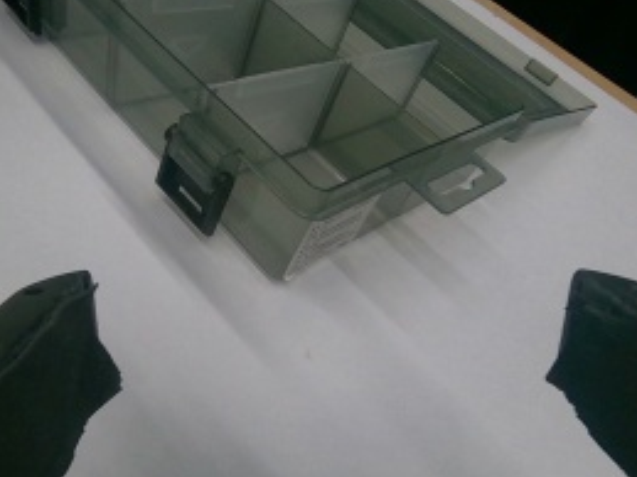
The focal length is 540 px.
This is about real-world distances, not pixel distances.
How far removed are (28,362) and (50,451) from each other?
0.015 metres

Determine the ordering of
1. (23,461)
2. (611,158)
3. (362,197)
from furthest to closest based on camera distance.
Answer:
(611,158)
(362,197)
(23,461)

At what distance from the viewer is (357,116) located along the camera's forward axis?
202mm

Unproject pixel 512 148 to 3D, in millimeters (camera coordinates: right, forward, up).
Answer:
(101, 289, 46)

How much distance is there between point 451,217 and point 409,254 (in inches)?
1.41

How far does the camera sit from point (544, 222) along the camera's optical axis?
252 mm

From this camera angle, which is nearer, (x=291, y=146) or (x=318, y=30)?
(x=291, y=146)

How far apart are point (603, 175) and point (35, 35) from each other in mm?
290

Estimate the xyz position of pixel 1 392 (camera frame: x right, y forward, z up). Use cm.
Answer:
(-3.7, 5.9, -1.8)

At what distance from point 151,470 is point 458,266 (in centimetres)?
13.5

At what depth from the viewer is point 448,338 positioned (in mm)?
181

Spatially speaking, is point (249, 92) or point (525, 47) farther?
point (525, 47)

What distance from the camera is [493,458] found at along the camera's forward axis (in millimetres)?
155

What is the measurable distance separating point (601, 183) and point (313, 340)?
215 mm

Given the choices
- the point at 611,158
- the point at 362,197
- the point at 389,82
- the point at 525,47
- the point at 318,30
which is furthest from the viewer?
the point at 525,47

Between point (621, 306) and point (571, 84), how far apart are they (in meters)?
0.351

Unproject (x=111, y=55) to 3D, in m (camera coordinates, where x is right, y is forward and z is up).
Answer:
(-0.072, 0.182, 0.063)

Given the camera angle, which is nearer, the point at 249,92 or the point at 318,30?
the point at 249,92

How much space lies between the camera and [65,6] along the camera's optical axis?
7.56 inches

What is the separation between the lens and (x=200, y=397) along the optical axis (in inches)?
5.31

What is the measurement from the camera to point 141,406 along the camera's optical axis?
12.7cm

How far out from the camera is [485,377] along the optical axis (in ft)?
0.574

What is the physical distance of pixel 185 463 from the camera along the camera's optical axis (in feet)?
0.401
